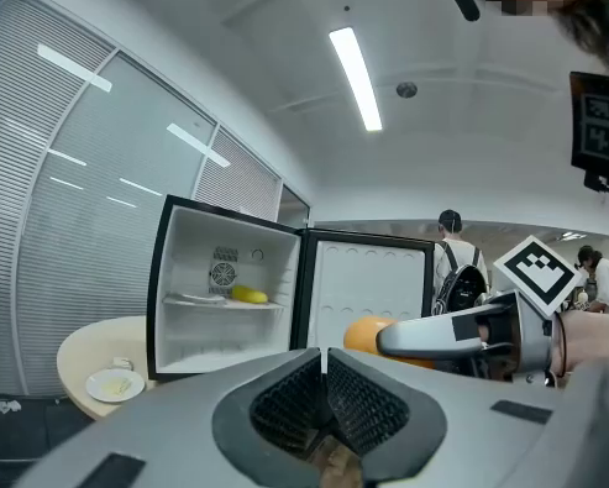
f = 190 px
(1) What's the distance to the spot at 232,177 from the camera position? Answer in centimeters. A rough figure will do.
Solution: About 178 centimeters.
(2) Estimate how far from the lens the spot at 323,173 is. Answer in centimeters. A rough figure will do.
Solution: The depth is 321 centimeters.
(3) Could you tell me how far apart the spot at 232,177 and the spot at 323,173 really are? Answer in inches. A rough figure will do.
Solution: Roughly 73 inches.
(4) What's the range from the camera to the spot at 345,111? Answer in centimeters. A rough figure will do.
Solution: It's roughly 234 centimeters from the lens.
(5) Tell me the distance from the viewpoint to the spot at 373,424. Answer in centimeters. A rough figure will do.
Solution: About 6 centimeters.
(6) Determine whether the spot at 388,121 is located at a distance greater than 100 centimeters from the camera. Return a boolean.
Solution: true
